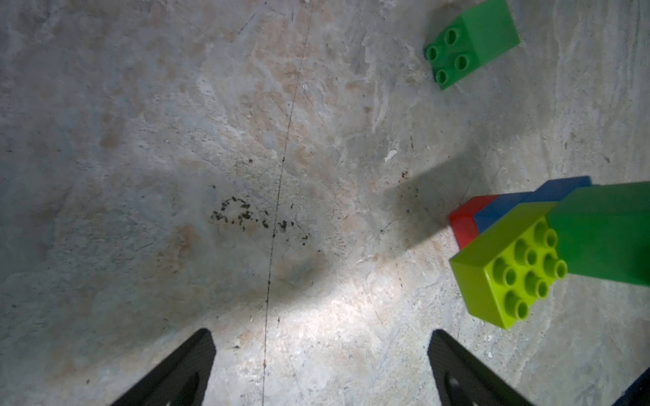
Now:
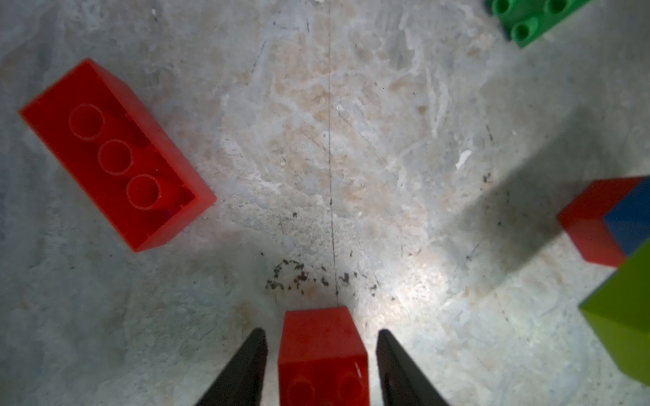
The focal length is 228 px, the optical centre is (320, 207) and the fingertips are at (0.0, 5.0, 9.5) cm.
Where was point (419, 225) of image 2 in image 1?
[350, 196]
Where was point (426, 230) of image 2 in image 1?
[354, 202]
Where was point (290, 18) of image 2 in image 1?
[279, 4]
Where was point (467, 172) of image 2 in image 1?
[391, 166]
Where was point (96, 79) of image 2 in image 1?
out of view
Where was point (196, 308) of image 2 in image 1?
[139, 221]
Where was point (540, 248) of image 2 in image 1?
[432, 235]
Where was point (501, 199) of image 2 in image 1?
[412, 193]
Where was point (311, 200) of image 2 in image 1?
[267, 153]
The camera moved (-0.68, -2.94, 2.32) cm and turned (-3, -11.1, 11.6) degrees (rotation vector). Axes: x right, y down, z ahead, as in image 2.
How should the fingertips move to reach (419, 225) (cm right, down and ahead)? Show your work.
In image 1: (350, 196)
Lens distortion: small
Corrected for the turn = (350, 196) rotated by (3, 11.1, -11.6) degrees = (392, 173)
Shift in y = 173 - 225 = -52 px
Pixels from centre = 173 - 207 = -34 px
Depth = (focal length * move down - pixels from centre * move ahead) / shift = (228 * (-2.94) - (-34) * 2.32) / (-52) = (-670.32 - (-78.88)) / (-52) = -591.44 / (-52) = 11.4 cm
Right of the camera = (x - centre x) * depth / focal length = (419 - 320) * 11.4 / 228 = 5.0 cm
Down from the camera = (y - centre y) * depth / focal length = (225 - 207) * 11.4 / 228 = 0.9 cm
Offset = (right, down, depth) - fingertips = (5.0, 0.9, 11.4) - (0.0, 5.0, 9.5) = (5.0, -4.1, 1.9) cm
Is that point where the fingertips would close? no
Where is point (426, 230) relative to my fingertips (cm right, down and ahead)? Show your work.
In image 1: (354, 202)
Lens distortion: small
Corrected for the turn = (354, 202) rotated by (3, 11.1, -11.6) degrees = (398, 178)
Shift in y = 178 - 230 = -52 px
Pixels from centre = 178 - 207 = -29 px
Depth = (focal length * move down - pixels from centre * move ahead) / shift = (228 * (-2.94) - (-29) * 2.32) / (-52) = (-670.32 - (-67.28)) / (-52) = -603.04 / (-52) = 11.6 cm
Right of the camera = (x - centre x) * depth / focal length = (426 - 320) * 11.6 / 228 = 5.4 cm
Down from the camera = (y - centre y) * depth / focal length = (230 - 207) * 11.6 / 228 = 1.2 cm
Offset = (right, down, depth) - fingertips = (5.4, 1.2, 11.6) - (0.0, 5.0, 9.5) = (5.4, -3.8, 2.1) cm
Is that point where the fingertips would close? no
